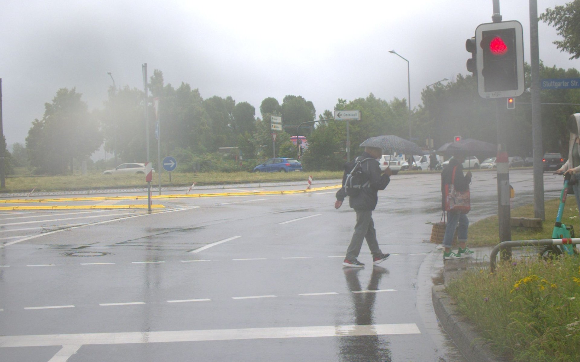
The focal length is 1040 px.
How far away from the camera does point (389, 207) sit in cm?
1385

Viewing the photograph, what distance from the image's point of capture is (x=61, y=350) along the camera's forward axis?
819 cm

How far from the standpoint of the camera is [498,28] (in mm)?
13558

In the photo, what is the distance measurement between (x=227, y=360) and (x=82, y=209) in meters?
20.0

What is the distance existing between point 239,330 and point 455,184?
20.3ft

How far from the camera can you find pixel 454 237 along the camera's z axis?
578 inches

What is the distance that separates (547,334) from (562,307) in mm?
592

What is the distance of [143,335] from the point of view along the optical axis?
8784 mm

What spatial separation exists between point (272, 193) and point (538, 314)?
90.3 ft

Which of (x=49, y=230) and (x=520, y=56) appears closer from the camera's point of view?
(x=520, y=56)

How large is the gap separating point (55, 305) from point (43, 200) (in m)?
21.8

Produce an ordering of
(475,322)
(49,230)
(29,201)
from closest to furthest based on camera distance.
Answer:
1. (475,322)
2. (49,230)
3. (29,201)

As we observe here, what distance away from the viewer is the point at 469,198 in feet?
47.8

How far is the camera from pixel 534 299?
22.1 feet

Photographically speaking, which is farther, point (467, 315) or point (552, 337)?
point (467, 315)

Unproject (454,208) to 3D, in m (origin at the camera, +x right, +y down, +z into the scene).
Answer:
(2.31, 0.43, 14.42)

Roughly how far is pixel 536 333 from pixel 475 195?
8.14m

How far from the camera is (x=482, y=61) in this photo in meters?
14.0

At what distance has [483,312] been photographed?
835 cm

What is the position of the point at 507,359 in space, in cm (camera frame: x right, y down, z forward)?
(148, 122, 697)

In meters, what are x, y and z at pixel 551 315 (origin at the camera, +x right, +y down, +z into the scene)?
(1.68, 0.87, 6.59)

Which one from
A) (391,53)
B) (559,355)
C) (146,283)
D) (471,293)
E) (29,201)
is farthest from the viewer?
(391,53)

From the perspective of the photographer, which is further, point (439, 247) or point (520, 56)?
point (439, 247)
